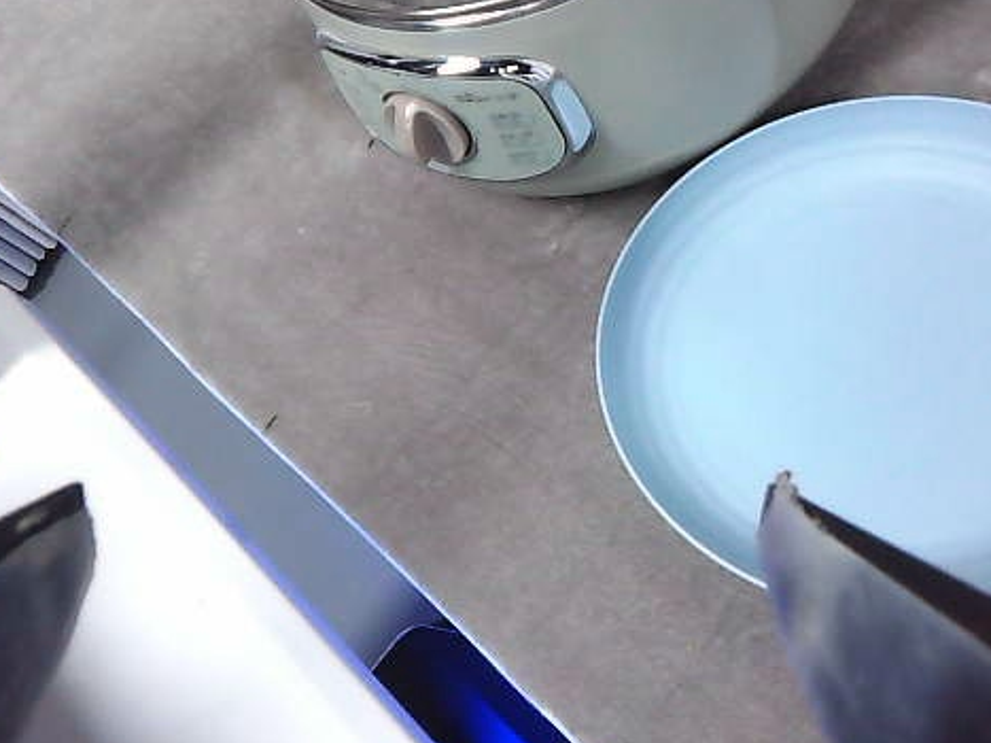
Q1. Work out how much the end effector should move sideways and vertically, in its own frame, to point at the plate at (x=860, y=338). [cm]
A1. 16.3 centimeters to the right / 6.4 centimeters down

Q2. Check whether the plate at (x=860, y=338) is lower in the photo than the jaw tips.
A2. no

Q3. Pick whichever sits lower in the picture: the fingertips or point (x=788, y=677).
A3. point (x=788, y=677)

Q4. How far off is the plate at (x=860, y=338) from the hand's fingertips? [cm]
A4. 28.2 centimeters

